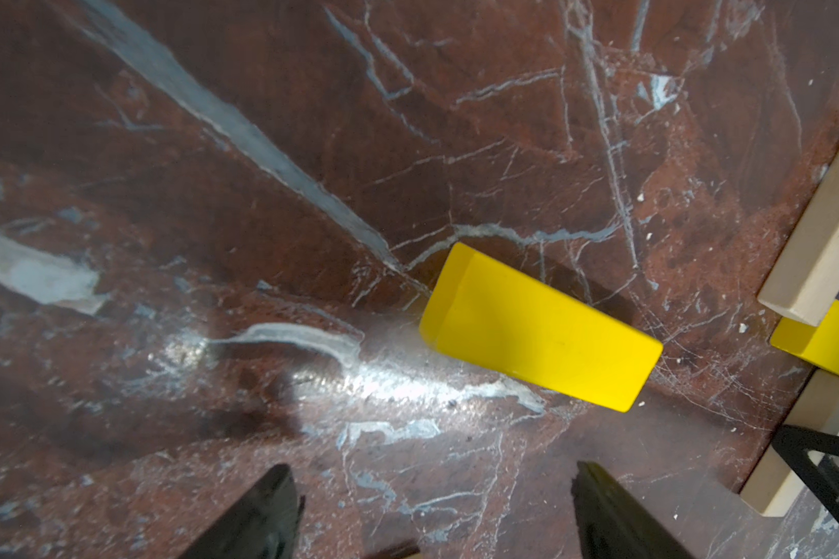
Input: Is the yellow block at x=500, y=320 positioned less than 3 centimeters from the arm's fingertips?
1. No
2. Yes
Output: 1. No
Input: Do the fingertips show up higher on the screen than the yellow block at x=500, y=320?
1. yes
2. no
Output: 2. no
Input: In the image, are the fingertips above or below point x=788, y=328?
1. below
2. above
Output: 1. below
